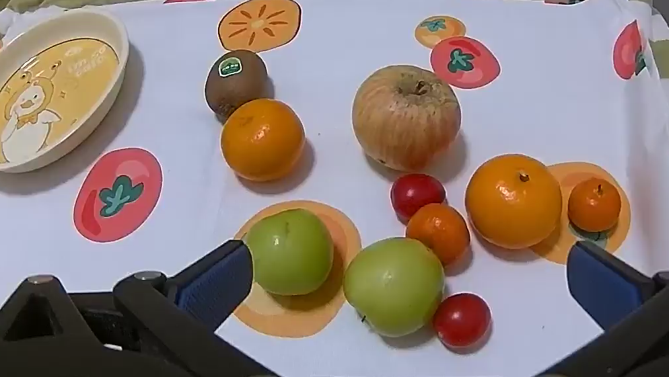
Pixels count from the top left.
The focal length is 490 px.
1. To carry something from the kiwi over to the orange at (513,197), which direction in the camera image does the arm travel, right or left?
right
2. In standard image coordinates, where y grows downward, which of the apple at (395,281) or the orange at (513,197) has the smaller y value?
the orange
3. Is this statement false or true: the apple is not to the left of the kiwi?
true
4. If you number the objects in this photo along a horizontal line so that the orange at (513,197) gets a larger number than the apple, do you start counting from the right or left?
left
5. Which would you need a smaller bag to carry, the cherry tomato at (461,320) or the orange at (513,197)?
the cherry tomato
